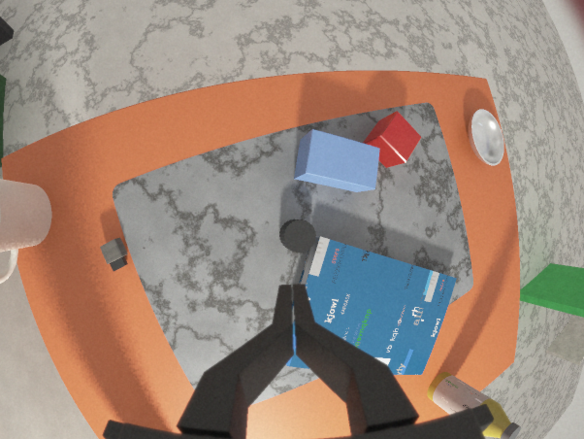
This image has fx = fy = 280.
Q: Where along the depth axis is the plug seen at (114, 253), counting from the camera (meters)? Use a full sentence.
A: The distance from the camera to the plug seen at (114, 253) is 0.235 m.
Q: farther from camera: the spot at (359, 109) than the bowl seen at (486, 137)?
A: No.
Q: The cap seen at (297, 235) closer than 0.2 m to the lens?
A: No.
Q: Can you tell how far the box seen at (337, 162) is from the camera (meters)? Use a full sentence.
A: From the viewpoint of this photo, the box seen at (337, 162) is 0.264 m away.
Q: Where along the depth axis is the spot at (4, 145), counting from the camera (meters)? Use a full sentence.
A: The spot at (4, 145) has a depth from the camera of 0.768 m.
Q: The bottle seen at (469, 397) — depth (meters)? Use a full sentence.
A: In this image, the depth of the bottle seen at (469, 397) is roughly 0.289 m.
Q: Which is the closer of the two, the cube seen at (393, 139) or the mug seen at (15, 220)? Use a full sentence.
A: Comparing the cube seen at (393, 139) with the mug seen at (15, 220), the nearer to the camera is the mug.
Q: How far back from the lens is the book seen at (375, 303) (meters)? Use a full sentence.
A: The camera sees the book seen at (375, 303) at a depth of 0.302 m.
